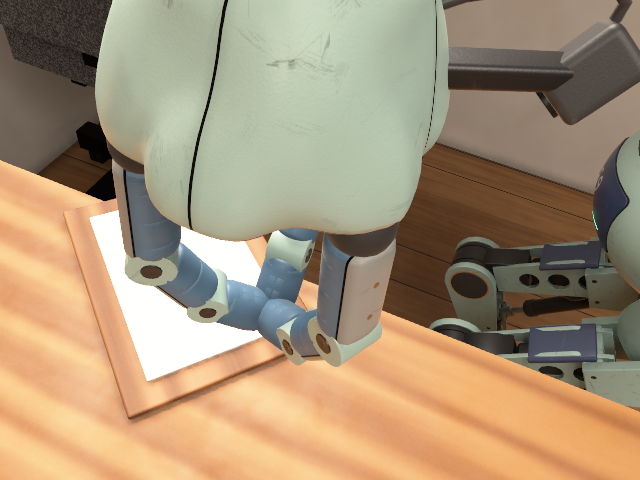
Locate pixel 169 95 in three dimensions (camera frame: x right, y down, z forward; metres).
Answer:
(-0.032, -0.030, 0.113)

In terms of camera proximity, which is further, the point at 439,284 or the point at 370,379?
the point at 439,284

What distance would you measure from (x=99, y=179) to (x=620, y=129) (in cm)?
150.8

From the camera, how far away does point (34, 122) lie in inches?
58.37

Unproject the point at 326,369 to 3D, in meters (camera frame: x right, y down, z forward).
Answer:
(0.005, 0.103, 0.431)

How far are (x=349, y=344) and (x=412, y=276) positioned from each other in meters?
1.330

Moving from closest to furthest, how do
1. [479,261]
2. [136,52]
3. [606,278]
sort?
[136,52] < [606,278] < [479,261]

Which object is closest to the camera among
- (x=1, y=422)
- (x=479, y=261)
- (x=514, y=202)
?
(x=1, y=422)

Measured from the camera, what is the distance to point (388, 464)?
38.6 centimetres

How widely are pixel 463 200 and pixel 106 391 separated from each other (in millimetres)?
1460

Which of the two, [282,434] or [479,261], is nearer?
[282,434]

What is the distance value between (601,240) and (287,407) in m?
0.489

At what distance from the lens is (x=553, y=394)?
0.440 meters

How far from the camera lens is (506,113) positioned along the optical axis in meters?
1.723

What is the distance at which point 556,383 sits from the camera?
0.447m

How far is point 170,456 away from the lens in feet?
1.223

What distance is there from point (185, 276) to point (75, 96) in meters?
1.622

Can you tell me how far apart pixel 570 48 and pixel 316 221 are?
0.304 feet

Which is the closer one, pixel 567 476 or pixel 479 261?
pixel 567 476

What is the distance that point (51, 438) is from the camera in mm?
371

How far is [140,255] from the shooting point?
176 millimetres

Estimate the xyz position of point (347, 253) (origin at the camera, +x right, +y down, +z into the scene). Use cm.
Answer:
(0.7, 0.3, 13.9)

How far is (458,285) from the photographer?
1009 millimetres
